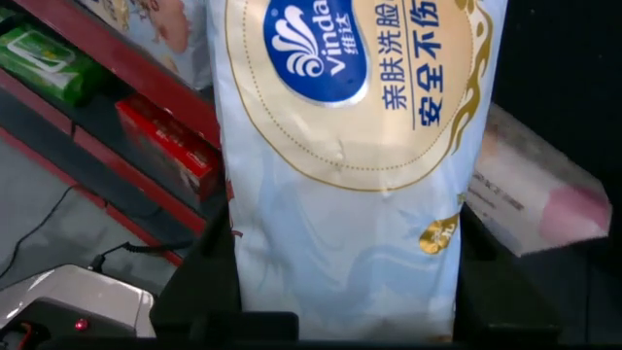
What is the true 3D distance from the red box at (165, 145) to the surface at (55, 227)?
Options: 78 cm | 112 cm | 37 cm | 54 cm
78 cm

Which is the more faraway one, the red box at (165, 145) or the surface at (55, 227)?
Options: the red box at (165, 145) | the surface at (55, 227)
the surface at (55, 227)

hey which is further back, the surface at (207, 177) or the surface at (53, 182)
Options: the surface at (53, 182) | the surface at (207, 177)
the surface at (53, 182)

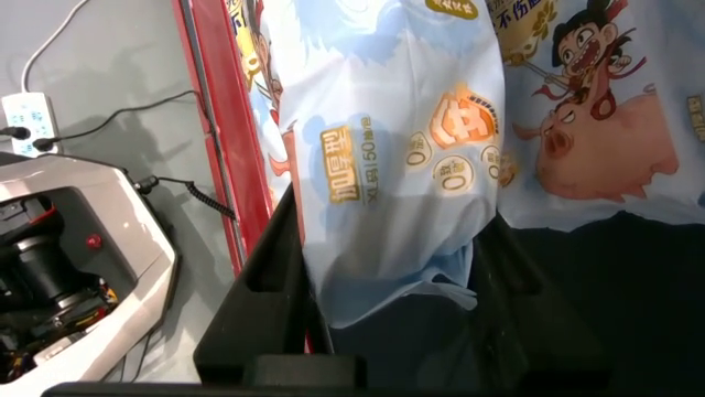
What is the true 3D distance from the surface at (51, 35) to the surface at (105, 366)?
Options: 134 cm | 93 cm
93 cm

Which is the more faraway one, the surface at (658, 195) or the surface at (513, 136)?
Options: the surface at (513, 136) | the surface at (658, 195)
the surface at (513, 136)

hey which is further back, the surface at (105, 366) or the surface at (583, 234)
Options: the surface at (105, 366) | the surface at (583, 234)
the surface at (105, 366)

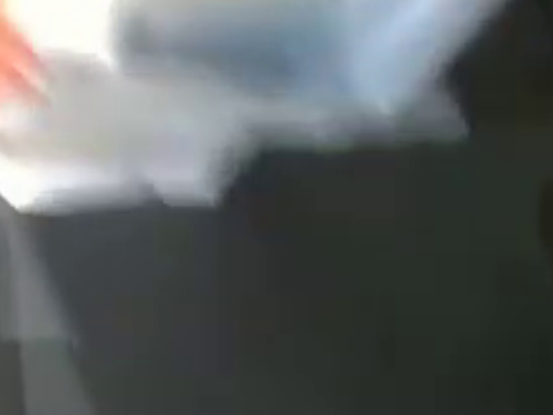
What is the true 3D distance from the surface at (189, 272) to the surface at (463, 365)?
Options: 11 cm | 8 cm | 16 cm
8 cm

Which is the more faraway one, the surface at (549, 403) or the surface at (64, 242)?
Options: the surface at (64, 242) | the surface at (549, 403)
the surface at (549, 403)

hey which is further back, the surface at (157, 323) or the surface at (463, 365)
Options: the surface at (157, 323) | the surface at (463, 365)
the surface at (463, 365)

